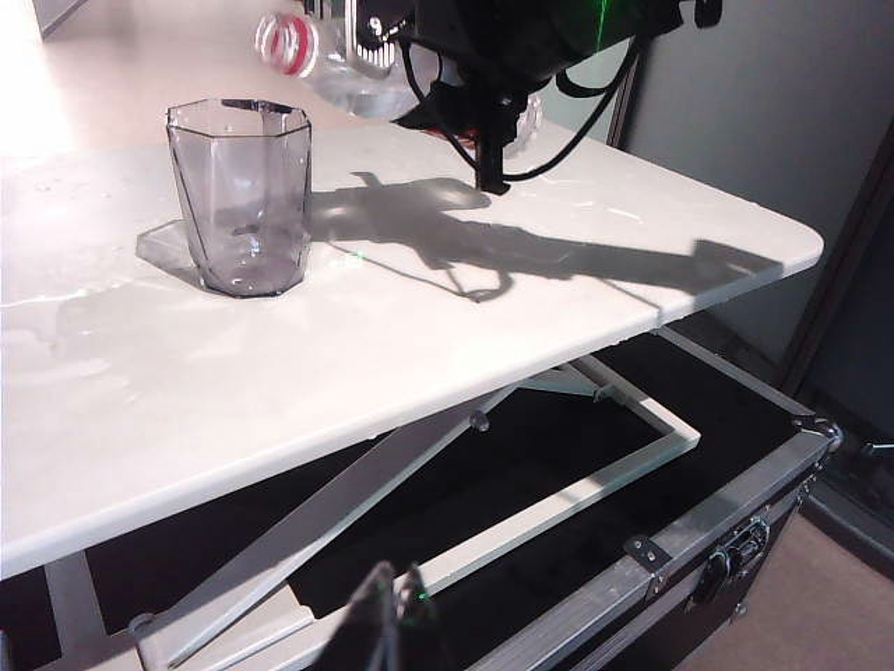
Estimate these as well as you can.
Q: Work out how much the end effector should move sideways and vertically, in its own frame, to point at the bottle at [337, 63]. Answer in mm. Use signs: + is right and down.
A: -68, -37
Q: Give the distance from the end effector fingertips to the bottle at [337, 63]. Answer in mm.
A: 362
